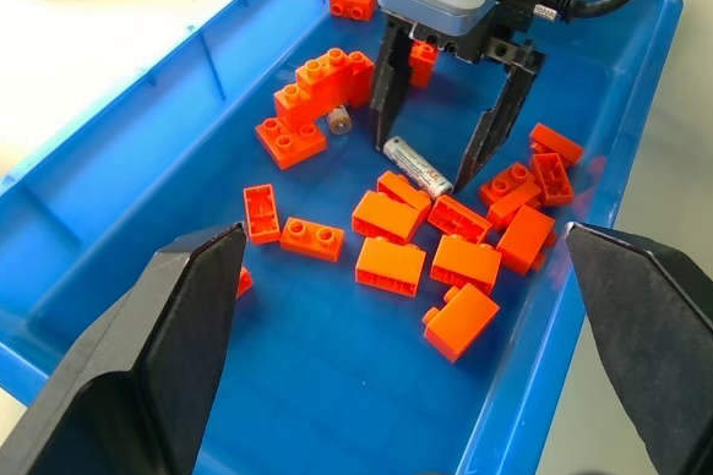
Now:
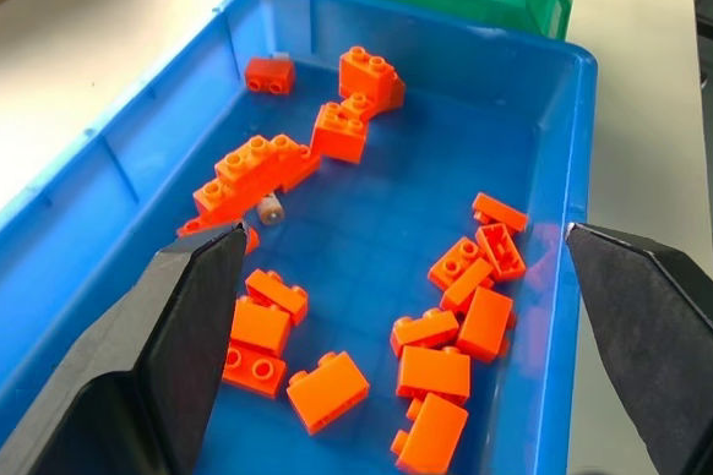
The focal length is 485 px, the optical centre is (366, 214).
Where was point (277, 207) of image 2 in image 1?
[345, 117]
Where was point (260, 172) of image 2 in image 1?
[335, 80]
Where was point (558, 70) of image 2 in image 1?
[640, 10]
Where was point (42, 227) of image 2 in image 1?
[146, 104]
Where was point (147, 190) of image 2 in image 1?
[234, 91]
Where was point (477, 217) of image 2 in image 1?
[533, 146]
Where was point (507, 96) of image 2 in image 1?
[584, 36]
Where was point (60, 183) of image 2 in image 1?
[164, 68]
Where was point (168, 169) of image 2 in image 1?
[253, 76]
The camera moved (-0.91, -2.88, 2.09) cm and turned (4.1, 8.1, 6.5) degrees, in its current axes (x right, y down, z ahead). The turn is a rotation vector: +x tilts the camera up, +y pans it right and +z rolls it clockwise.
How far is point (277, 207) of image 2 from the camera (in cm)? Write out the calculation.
Match in image 1: (345, 117)
Lens distortion: small
Corrected for the turn = (345, 117) rotated by (-4.1, -8.1, -6.5) degrees = (267, 158)
Disparity in y = 158 - 207 = -49 px
Pixels from centre = 158 - 214 = -56 px
Depth = (focal length × move down - pixels from centre × move ahead) / disparity = (485 × (-2.88) - (-56) × 2.09) / (-49) = (-1396.8 - (-117.04)) / (-49) = -1279.76 / (-49) = 26.1 cm
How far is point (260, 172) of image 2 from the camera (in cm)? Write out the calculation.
Match in image 1: (335, 80)
Lens distortion: small
Corrected for the turn = (335, 80) rotated by (-4.1, -8.1, -6.5) degrees = (253, 123)
Disparity in y = 123 - 172 = -49 px
Pixels from centre = 123 - 214 = -91 px
Depth = (focal length × move down - pixels from centre × move ahead) / disparity = (485 × (-2.88) - (-91) × 2.09) / (-49) = (-1396.8 - (-190.19)) / (-49) = -1206.61 / (-49) = 24.6 cm
